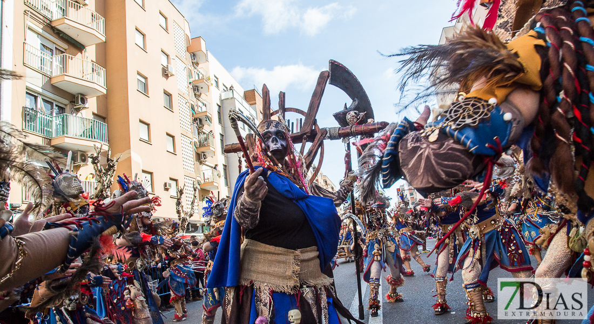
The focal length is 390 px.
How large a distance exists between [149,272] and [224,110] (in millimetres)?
21759

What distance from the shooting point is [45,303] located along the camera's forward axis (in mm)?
3051

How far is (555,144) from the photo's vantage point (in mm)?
1481

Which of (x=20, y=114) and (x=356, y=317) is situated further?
(x=20, y=114)

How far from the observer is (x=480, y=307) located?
4.96 meters

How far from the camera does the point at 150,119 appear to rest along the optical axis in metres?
19.9

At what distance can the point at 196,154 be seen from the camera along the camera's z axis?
26578 mm

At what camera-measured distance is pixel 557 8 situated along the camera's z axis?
1.56 metres

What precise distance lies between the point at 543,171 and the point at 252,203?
6.23ft

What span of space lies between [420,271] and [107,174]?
9.31m

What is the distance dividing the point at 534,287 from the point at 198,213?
21.9 m

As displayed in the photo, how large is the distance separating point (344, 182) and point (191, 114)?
77.7 ft

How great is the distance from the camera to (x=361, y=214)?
27.3ft

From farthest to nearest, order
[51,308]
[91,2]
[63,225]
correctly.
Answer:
[91,2]
[51,308]
[63,225]

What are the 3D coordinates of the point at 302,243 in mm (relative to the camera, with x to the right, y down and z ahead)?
(42, 675, 3246)

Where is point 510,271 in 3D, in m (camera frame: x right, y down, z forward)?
(3.04, 1.57, 5.61)

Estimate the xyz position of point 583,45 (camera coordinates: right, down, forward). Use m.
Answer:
(1.03, -0.42, 1.42)

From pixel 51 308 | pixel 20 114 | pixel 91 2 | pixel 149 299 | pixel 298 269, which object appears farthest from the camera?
pixel 91 2

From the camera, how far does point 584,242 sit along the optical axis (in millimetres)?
1995

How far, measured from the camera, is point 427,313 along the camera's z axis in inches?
243

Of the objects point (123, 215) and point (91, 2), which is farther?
point (91, 2)

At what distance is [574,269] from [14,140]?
3.22m

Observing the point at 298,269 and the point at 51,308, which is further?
the point at 51,308
